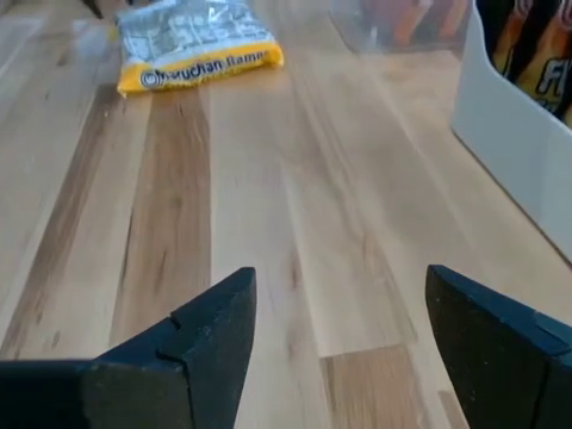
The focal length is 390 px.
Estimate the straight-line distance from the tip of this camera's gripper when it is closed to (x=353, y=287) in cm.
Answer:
8.0

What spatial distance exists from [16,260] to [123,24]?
0.787ft

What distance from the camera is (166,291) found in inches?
7.34

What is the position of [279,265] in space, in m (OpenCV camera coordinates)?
(-0.003, 0.025, 0.195)

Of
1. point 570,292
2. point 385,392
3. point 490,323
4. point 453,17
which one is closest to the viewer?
point 490,323

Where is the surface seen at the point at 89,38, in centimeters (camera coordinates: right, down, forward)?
(-18.9, -17.0, 38.4)

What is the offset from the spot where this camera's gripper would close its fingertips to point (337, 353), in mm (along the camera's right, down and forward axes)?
(5, 40, 54)

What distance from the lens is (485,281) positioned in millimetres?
184

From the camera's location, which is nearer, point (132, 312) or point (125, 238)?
point (132, 312)

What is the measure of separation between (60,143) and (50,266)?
10.7cm

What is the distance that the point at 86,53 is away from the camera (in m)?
0.361

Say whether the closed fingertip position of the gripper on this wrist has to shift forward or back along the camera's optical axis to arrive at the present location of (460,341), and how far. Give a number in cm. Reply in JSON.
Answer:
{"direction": "back", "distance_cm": 2.5}

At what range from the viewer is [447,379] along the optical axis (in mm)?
154

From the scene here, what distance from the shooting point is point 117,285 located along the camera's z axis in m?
0.189

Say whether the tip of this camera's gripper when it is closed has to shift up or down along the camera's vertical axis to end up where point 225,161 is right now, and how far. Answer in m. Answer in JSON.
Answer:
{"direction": "up", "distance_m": 0.053}

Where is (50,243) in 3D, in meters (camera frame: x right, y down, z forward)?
(-0.123, 0.015, 0.208)

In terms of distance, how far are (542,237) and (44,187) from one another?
0.942 ft

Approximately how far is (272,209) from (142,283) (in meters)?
0.078

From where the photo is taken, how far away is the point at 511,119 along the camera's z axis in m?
0.206

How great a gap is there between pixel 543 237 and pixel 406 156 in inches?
3.68

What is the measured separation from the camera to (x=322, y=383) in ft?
0.507

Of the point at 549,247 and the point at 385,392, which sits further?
the point at 549,247

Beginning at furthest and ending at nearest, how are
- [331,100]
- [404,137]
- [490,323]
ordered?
[331,100] > [404,137] > [490,323]

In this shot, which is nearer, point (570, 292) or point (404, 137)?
point (570, 292)

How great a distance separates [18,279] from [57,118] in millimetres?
143

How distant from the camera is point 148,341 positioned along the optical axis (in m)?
0.066

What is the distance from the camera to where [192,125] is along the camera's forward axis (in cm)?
27.9
